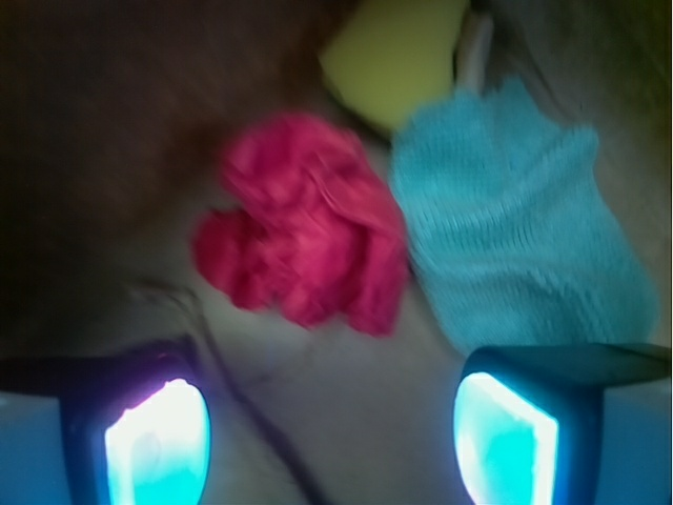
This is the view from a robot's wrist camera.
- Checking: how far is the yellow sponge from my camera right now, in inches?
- 4.2 inches
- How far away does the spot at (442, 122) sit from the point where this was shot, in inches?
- 4.2 inches
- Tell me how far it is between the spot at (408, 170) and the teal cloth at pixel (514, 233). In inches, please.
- 1.6 inches
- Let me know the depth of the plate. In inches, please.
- No plate in view, so I can't say.
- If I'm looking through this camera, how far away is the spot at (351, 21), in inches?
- 4.4 inches
